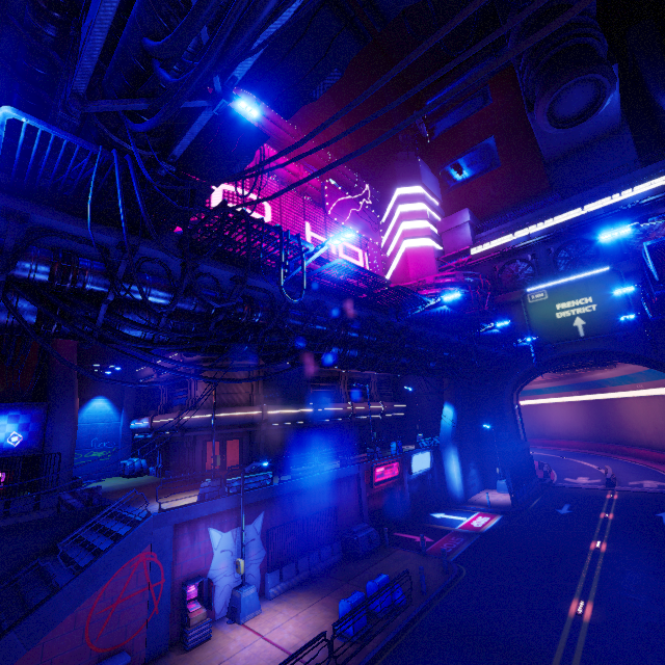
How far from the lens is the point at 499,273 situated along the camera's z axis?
1459 inches

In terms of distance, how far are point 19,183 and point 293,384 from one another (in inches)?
896

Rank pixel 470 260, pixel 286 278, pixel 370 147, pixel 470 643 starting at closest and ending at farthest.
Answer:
pixel 370 147, pixel 286 278, pixel 470 643, pixel 470 260

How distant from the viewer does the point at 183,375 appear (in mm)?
10062

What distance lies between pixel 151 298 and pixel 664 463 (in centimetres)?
5345

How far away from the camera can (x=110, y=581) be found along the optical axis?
1141 centimetres

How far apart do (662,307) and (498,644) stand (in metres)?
19.7

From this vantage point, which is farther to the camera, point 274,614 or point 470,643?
point 274,614

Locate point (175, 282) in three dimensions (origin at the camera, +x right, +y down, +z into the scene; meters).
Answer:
(-4.58, -1.46, 9.66)

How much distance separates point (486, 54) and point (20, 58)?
60.9 metres

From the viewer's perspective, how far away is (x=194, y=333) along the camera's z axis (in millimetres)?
10500

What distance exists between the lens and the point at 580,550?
18.1 meters

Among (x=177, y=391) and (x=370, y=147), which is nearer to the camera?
(x=370, y=147)

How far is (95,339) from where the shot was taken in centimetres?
858

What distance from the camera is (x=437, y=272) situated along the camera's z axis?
40.2 m

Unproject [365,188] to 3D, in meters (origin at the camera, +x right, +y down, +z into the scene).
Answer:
(4.22, -18.54, 42.84)

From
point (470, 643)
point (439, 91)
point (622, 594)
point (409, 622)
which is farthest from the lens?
point (439, 91)

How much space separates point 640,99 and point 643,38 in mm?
7241

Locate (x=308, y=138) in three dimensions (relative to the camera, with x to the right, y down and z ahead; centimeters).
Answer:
(-17, -133, 228)

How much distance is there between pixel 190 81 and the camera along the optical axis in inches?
165

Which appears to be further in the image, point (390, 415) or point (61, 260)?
point (390, 415)

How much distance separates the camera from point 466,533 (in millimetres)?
21797

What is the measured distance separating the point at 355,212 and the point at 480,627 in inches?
1386
